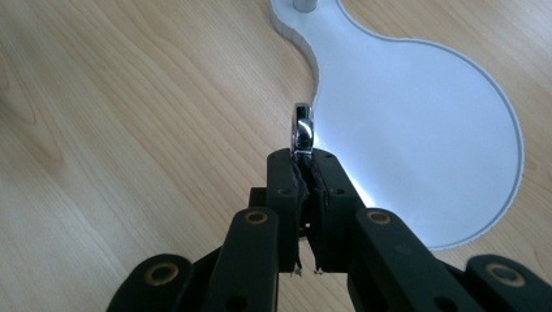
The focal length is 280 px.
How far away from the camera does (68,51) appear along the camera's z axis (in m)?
0.238

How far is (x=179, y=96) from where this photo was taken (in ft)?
0.764

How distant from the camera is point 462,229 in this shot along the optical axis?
0.207 metres

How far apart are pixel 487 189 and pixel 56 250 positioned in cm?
32.7

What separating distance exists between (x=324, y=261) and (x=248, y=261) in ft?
0.102

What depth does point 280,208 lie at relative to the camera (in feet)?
0.257

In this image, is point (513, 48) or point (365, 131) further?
point (513, 48)

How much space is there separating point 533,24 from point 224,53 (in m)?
0.281

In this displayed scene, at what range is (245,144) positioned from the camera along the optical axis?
227 millimetres

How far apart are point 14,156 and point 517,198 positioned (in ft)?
1.314

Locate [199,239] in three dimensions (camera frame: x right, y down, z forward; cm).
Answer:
(-5.7, 6.3, 21.2)

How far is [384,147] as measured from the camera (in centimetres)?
21.8

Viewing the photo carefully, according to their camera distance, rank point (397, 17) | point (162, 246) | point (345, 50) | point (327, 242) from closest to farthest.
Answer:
point (327, 242), point (162, 246), point (345, 50), point (397, 17)

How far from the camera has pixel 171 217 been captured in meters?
0.215

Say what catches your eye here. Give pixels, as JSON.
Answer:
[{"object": "small shiny metal ring", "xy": [302, 129]}]

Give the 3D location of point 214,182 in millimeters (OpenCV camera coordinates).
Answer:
(-48, 21, 221)

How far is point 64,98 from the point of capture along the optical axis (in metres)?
0.230

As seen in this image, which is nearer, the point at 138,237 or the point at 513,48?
the point at 138,237
